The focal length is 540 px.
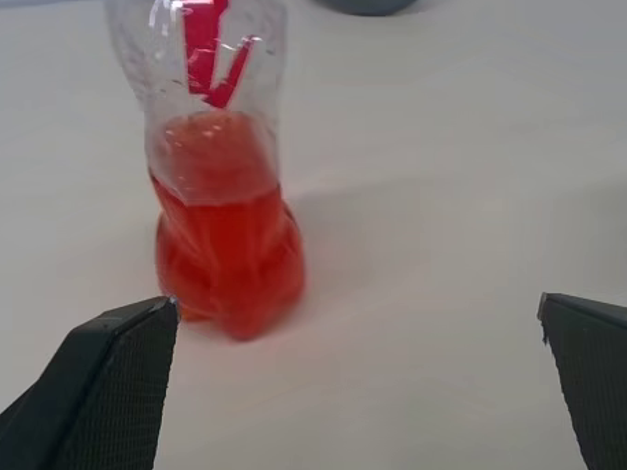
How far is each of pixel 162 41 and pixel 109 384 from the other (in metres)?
0.104

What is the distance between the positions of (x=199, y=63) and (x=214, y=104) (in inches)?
0.45

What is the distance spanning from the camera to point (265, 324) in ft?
0.671

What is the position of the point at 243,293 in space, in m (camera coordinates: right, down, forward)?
(-0.024, 0.020, 0.185)

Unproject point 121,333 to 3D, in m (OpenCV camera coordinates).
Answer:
(-0.027, 0.014, 0.077)

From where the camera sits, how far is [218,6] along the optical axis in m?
0.140

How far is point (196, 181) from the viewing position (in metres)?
0.160

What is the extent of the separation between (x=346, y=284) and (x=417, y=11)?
344 millimetres

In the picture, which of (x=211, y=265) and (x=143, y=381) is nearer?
(x=143, y=381)

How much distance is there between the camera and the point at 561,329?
9.4 cm

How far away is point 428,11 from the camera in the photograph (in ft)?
1.579

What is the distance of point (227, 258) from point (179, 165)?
0.034 metres

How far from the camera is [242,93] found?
15.5cm

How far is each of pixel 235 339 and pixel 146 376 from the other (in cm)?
12.2

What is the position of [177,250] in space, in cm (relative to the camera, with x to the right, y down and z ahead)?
(-4.6, 0.5, 18.3)

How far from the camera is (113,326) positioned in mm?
78

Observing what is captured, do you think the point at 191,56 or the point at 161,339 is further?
the point at 191,56

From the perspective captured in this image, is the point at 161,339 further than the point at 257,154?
No

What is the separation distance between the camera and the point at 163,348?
9.4cm

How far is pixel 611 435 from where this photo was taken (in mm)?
77

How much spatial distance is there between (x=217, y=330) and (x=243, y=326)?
0.019 m
